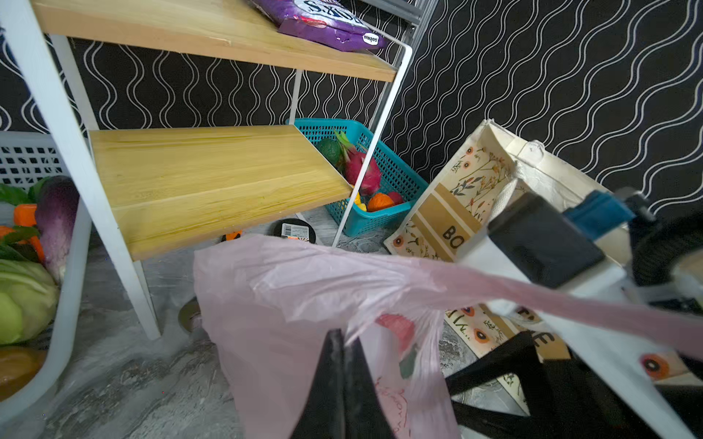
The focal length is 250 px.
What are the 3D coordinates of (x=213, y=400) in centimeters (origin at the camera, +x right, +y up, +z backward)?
(-15.6, -21.5, -29.0)

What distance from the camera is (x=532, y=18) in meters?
0.490

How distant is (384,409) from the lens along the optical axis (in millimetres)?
140

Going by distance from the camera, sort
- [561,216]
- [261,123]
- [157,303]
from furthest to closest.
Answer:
[261,123] > [157,303] > [561,216]

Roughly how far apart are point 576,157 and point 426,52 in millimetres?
435

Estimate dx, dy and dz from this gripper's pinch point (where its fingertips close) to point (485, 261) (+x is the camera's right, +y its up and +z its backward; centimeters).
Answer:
(6.1, 2.9, -1.1)

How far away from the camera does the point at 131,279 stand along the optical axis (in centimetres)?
22.8

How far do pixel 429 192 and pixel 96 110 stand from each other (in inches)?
23.47

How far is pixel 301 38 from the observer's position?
0.238 m

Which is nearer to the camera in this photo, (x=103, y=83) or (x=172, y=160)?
(x=172, y=160)

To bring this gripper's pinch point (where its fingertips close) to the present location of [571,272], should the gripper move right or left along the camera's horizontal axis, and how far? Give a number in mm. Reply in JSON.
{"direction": "right", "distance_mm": 86}

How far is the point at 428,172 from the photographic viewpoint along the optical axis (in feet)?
2.418

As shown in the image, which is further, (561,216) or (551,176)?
(551,176)

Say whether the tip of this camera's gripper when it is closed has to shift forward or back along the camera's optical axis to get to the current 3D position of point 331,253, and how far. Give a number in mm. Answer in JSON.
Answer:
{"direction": "forward", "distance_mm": 23}

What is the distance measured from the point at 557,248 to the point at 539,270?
0.034 feet

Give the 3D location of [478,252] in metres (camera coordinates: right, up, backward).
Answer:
(0.058, -0.019, -0.107)

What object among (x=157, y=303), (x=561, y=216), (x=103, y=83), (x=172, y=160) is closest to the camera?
(x=561, y=216)

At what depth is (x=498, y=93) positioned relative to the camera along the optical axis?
56.1 centimetres

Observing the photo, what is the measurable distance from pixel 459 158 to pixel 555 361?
0.352m

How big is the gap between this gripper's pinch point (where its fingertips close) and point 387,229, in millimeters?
529

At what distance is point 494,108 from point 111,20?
656 mm

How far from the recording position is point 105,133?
1.001 ft

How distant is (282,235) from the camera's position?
1.534ft

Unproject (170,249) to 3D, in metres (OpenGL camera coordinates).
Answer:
(-0.170, -0.039, -0.239)

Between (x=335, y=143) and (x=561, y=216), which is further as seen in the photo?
(x=335, y=143)

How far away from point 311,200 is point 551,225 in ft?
0.926

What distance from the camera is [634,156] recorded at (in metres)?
0.420
